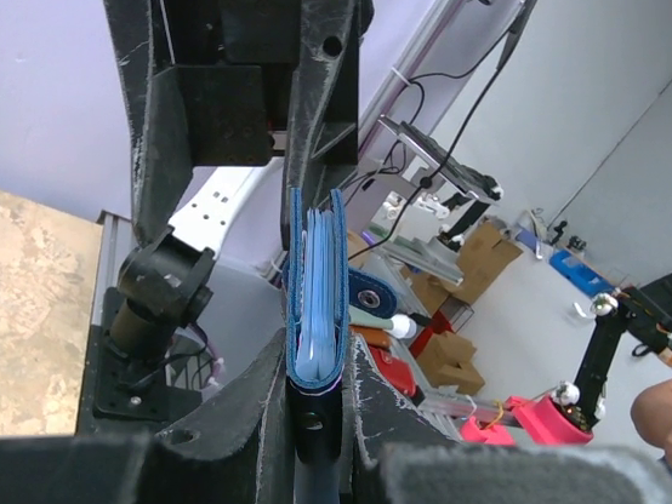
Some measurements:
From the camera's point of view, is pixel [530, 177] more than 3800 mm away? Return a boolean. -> False
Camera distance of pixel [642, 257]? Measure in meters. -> Roughly 2.482 m.
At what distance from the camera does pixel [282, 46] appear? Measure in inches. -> Roughly 8.5 in.
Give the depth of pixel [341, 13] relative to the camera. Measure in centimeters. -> Roughly 18.8 cm.
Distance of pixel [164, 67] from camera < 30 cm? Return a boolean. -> True
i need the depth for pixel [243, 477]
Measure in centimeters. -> Roughly 7.1 cm.
